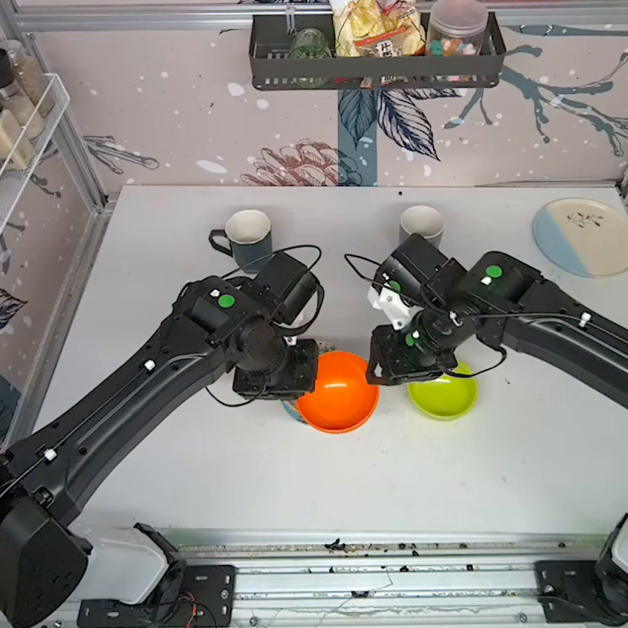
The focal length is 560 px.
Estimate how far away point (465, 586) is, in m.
0.760
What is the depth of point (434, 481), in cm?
85.0
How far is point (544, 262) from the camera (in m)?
1.112
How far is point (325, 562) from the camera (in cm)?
78.5
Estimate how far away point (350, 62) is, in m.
0.874
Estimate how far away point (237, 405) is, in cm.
63.3
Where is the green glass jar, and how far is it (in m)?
(308, 45), 0.946 m
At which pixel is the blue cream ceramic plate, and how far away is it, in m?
(576, 236), 1.158 m
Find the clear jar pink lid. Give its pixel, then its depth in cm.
(458, 25), 82.9 cm
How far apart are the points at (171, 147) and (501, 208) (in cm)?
71.9
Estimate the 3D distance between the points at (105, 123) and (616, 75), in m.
1.021
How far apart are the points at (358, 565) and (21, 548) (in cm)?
52.8
